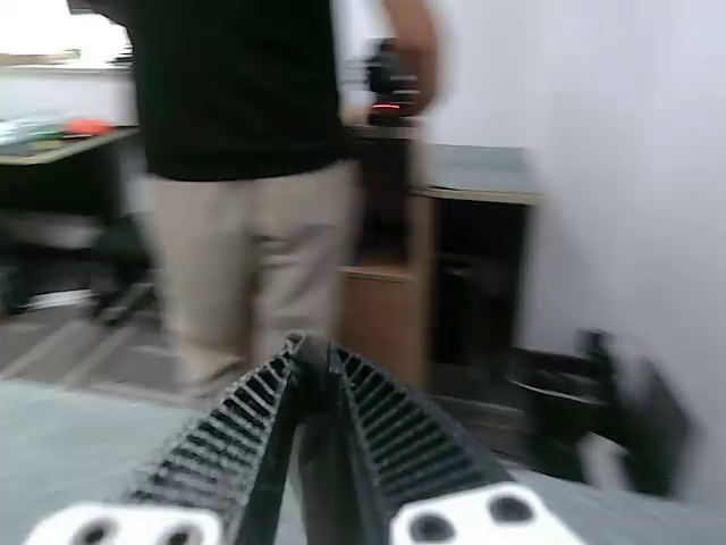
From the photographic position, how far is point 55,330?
75.70 inches

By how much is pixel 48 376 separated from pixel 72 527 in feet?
6.236

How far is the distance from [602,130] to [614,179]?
0.355 ft

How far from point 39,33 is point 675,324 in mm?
2347

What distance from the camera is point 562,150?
47.16 inches

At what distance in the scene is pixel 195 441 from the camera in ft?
0.307

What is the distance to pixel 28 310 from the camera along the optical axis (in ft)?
6.724

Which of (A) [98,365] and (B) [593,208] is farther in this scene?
(A) [98,365]

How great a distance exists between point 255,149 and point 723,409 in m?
0.798

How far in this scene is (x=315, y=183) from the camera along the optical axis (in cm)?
73.0

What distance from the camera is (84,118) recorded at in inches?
80.60

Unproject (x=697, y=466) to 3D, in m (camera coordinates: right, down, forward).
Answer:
(0.551, 0.324, 0.832)

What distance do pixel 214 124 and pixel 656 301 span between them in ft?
2.831

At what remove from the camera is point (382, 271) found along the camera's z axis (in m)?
1.007

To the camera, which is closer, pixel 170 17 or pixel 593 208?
pixel 170 17

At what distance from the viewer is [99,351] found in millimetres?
1781

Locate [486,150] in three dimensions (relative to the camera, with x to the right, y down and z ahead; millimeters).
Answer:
(327, -292, 1304)

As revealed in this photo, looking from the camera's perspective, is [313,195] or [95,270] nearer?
[313,195]

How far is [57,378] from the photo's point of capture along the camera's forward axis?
5.457 feet

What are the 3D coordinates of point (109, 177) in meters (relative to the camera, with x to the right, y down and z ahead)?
(-0.992, -0.353, 2.075)

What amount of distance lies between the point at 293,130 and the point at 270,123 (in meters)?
0.032

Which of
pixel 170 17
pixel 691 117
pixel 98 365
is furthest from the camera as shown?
pixel 98 365

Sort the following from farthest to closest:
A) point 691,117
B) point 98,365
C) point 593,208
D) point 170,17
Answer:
point 98,365 > point 593,208 > point 691,117 > point 170,17
